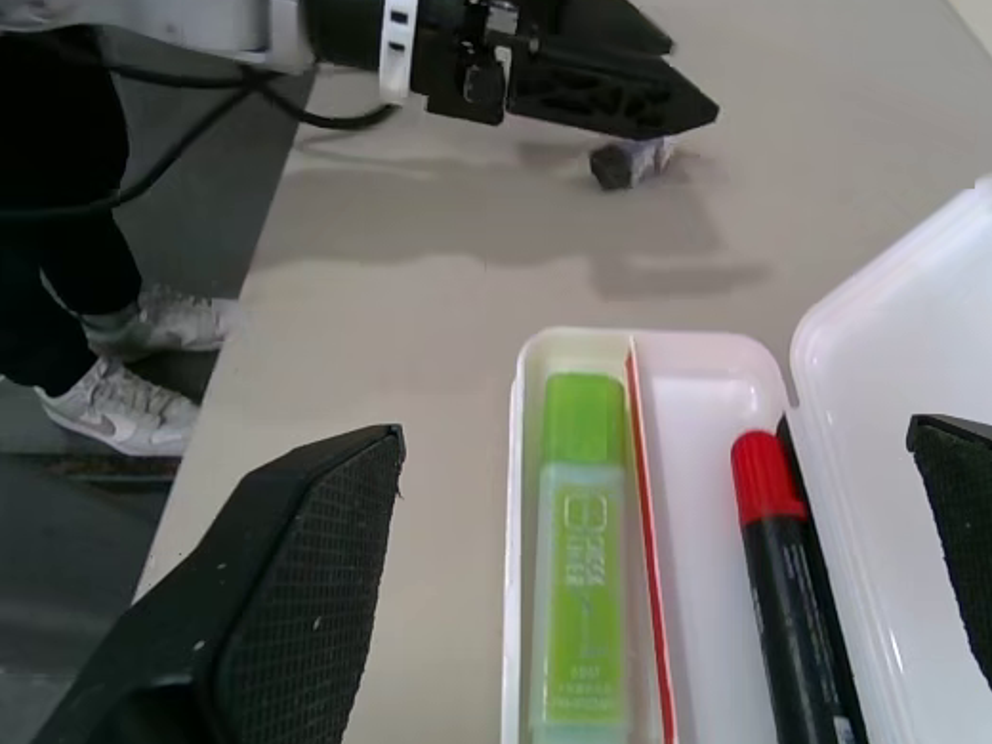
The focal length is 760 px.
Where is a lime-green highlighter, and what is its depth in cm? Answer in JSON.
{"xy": [580, 674], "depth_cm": 18.2}
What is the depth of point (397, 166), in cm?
31.9
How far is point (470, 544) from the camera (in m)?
0.22
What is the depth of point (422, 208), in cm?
30.4
